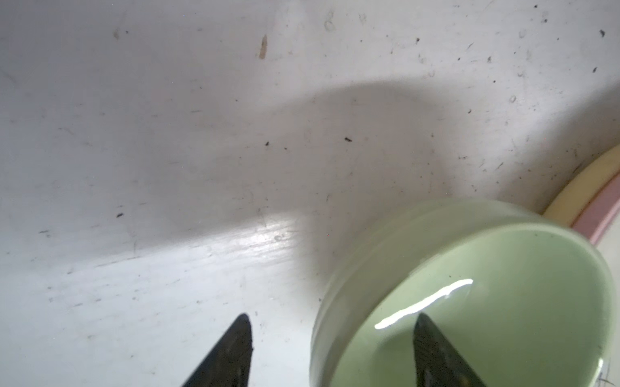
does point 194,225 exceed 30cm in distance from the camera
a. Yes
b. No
b
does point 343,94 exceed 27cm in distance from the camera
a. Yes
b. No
b
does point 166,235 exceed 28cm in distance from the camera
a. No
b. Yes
a
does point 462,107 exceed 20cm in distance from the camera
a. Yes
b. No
b
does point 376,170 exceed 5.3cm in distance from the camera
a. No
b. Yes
b
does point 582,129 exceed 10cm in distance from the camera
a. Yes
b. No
a
